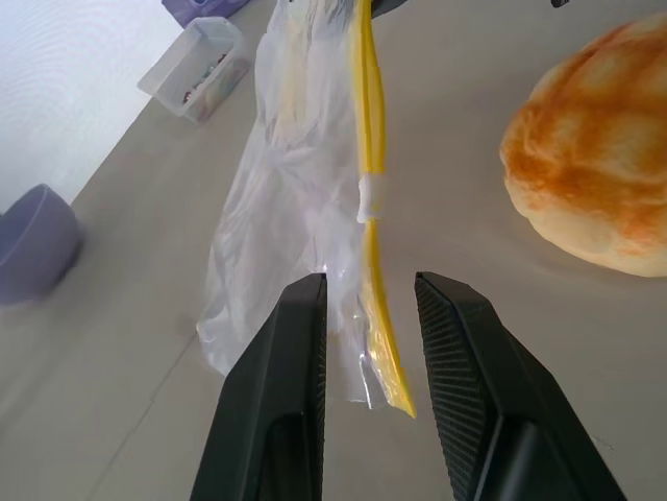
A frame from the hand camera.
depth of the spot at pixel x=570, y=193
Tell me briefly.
I'd estimate 13.0 centimeters.
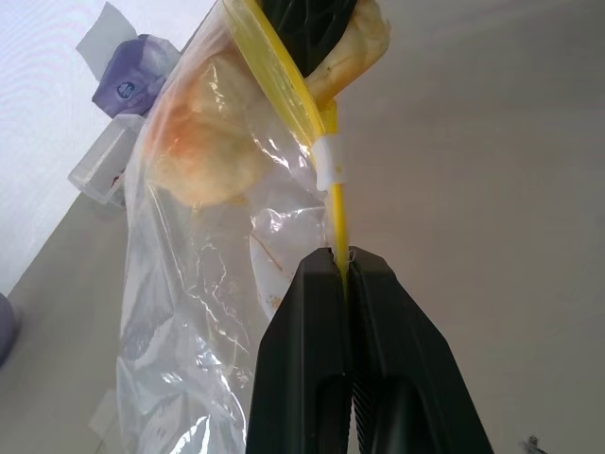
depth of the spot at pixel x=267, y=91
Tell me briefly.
I'd estimate 10.2 centimeters.
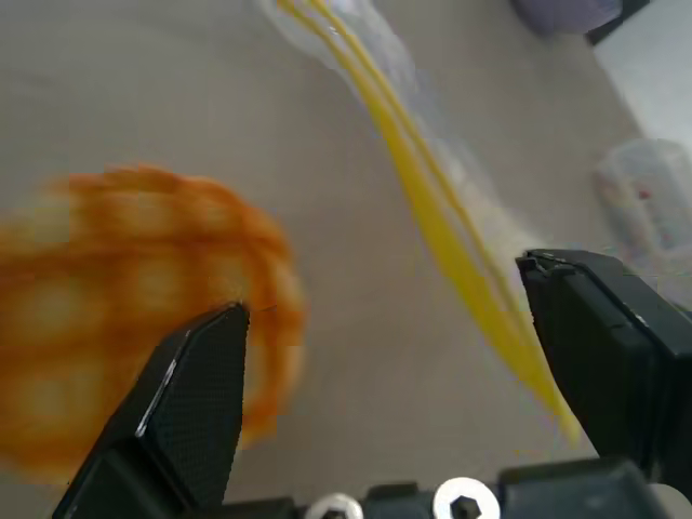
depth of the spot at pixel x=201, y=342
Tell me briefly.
I'd estimate 8.3 centimeters.
